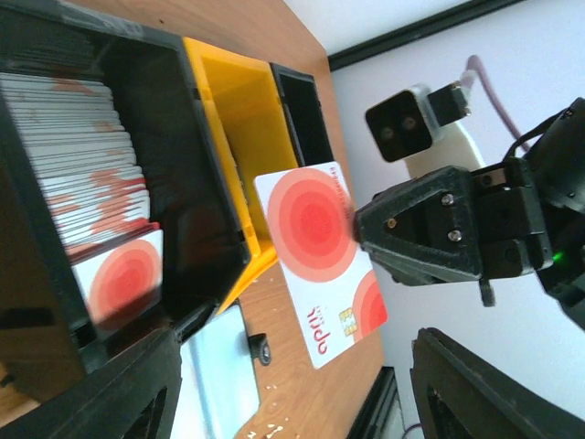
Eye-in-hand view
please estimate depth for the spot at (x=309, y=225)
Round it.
7 in
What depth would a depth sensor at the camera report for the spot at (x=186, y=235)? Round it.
9 in
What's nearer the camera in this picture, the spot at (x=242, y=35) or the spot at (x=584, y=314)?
the spot at (x=584, y=314)
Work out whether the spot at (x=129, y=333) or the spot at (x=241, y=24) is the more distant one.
the spot at (x=241, y=24)
